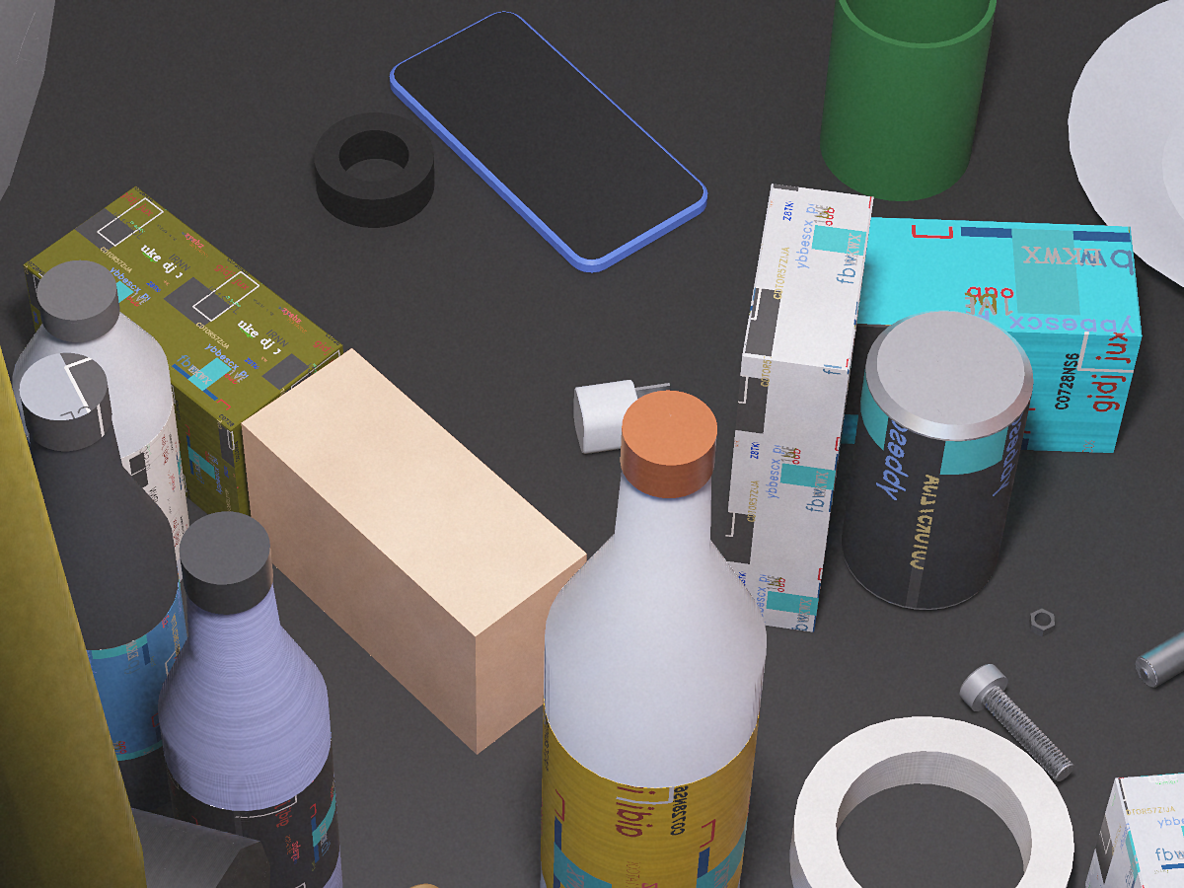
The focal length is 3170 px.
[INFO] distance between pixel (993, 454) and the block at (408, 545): 0.23 meters.
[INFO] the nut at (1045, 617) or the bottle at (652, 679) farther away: The nut.
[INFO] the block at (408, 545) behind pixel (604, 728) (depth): 0.17 meters.
